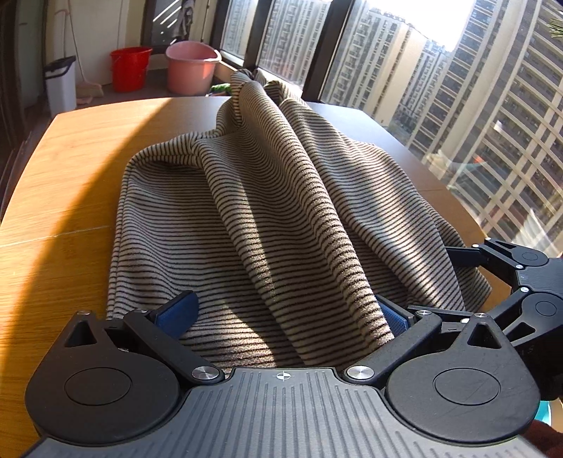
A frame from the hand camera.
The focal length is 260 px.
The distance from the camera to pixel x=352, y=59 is 104 cm.
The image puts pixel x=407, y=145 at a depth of 100 cm.
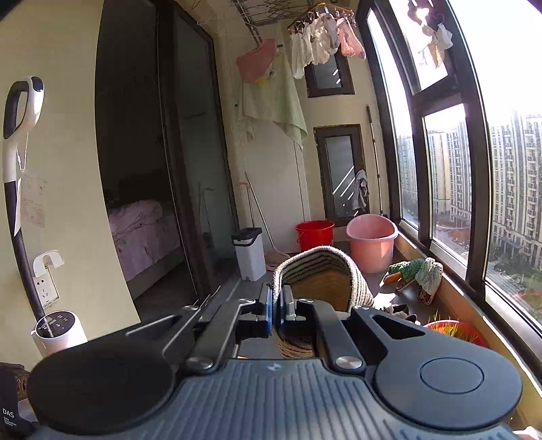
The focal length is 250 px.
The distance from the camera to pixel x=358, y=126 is 207 cm.
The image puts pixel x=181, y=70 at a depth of 147 cm.
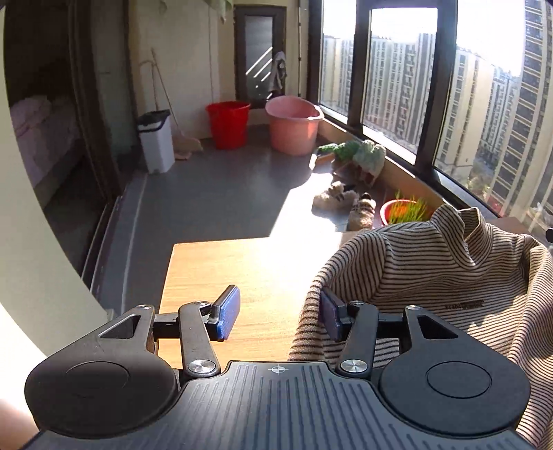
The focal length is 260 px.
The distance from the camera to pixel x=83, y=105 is 86 cm.
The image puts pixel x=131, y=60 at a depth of 140 cm.
